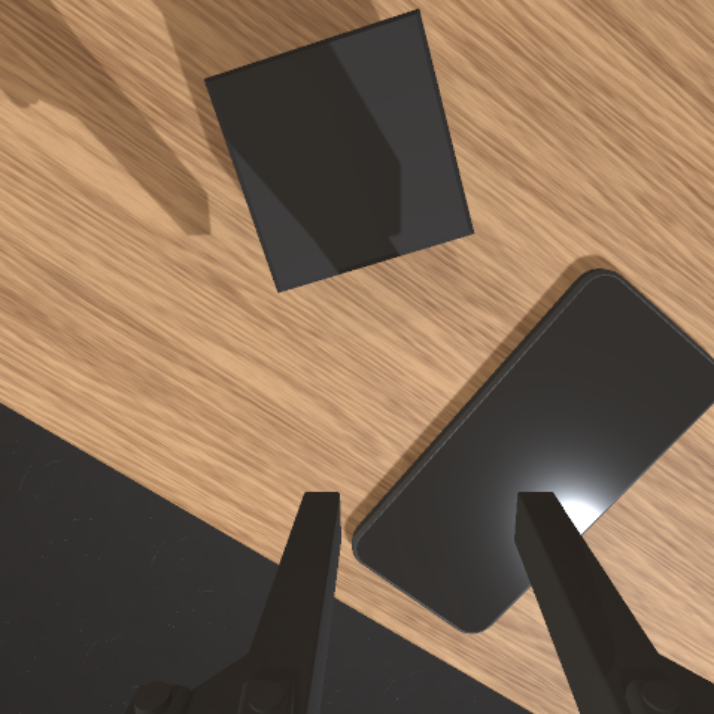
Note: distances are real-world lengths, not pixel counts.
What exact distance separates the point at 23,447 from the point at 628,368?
114.2 centimetres

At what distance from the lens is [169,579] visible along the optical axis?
1143mm

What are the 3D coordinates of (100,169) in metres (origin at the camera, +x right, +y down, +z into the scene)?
(-0.090, -0.066, 0.204)

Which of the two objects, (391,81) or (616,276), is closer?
(391,81)

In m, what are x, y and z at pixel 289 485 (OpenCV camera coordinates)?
(-0.027, 0.053, 0.233)

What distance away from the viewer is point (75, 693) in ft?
4.00

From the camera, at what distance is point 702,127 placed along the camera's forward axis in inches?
7.68

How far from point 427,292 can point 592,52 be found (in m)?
0.10

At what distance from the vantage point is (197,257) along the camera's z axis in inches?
8.28

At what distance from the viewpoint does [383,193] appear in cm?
14.9

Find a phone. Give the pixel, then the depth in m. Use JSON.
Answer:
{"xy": [538, 436], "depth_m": 0.216}

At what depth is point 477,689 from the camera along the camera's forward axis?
1.20 metres

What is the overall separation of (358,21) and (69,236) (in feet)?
0.41

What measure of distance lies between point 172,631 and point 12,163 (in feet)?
3.90

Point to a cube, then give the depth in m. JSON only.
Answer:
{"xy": [343, 151], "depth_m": 0.147}

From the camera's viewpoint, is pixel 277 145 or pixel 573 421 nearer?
pixel 277 145

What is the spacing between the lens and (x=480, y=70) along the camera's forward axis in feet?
0.63

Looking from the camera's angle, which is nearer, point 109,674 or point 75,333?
point 75,333

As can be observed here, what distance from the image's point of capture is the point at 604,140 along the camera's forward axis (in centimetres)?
19.7
